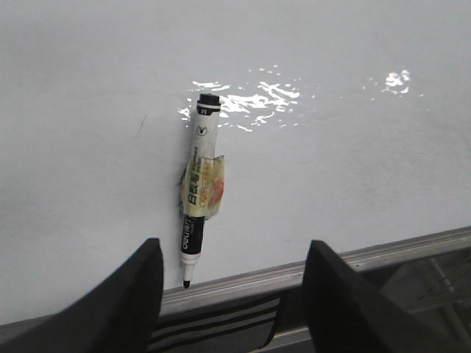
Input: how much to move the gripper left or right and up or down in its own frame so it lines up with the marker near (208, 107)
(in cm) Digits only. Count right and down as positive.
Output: [-1.4, -2.6]
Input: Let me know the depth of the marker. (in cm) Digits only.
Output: 21.8
